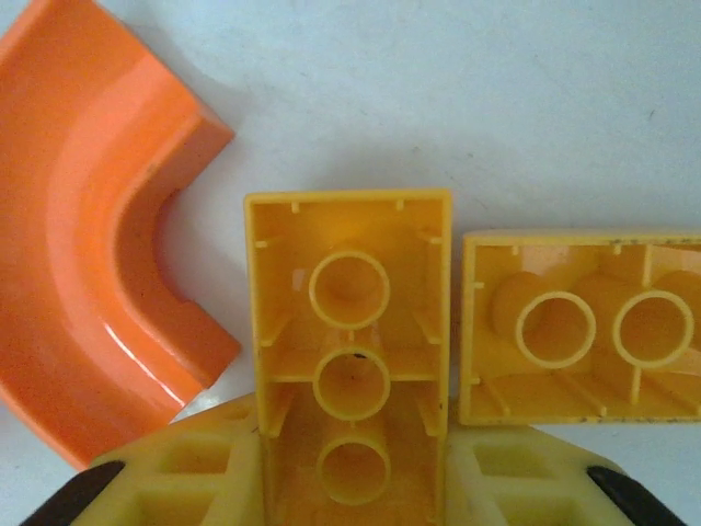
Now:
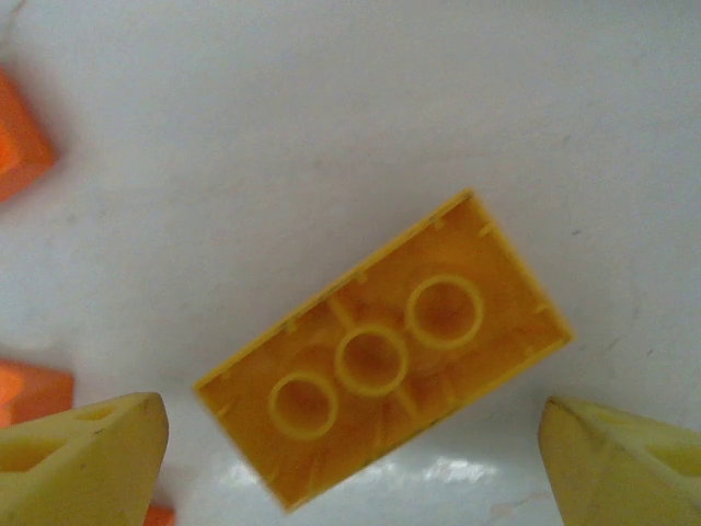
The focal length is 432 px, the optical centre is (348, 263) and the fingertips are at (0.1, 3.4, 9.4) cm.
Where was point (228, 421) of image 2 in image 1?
[477, 298]
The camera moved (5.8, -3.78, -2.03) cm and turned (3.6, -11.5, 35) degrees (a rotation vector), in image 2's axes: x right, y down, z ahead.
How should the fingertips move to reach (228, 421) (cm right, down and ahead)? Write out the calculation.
Match in image 1: (477, 298)
Lens distortion: small
With the camera's turn undone = (477, 298) rotated by (-3.6, 11.5, -35) degrees = (578, 213)
Parallax in x = 578 - 228 = 350 px
Pixels from centre = 578 - 348 = 230 px
Depth = (focal length * move right - pixels from centre * move ahead) / parallax = (432 * 5.8 - 230 * (-2.03)) / 350 = (2505.6 - (-466.9)) / 350 = 2972.5 / 350 = 8.5 cm
Right of the camera = (x - centre x) * depth / focal length = (228 - 348) * 8.5 / 432 = -2.4 cm
Down from the camera = (y - centre y) * depth / focal length = (421 - 263) * 8.5 / 432 = 3.1 cm
Offset = (right, down, depth) - fingertips = (-2.4, 3.1, 8.5) - (0.1, 3.4, 9.4) = (-2.5, -0.3, -0.9) cm
Between the fingers? maybe
